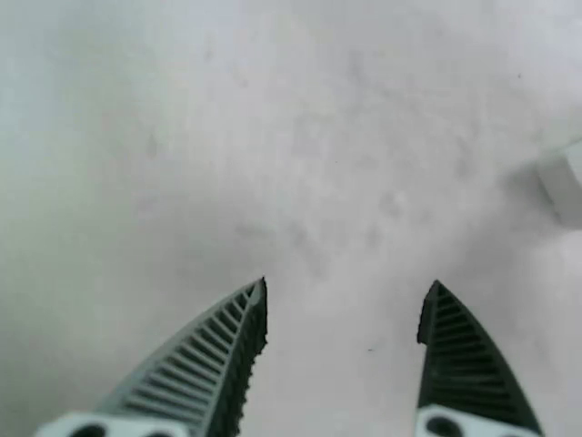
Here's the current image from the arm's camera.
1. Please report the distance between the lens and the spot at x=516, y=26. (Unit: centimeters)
15.3 cm
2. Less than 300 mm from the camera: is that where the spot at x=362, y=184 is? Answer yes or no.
Yes
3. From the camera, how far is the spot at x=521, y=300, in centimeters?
15.0 cm
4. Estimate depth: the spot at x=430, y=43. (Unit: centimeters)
15.7 cm
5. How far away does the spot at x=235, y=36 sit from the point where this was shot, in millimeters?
167 mm
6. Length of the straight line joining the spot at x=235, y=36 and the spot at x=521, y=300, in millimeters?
149 mm
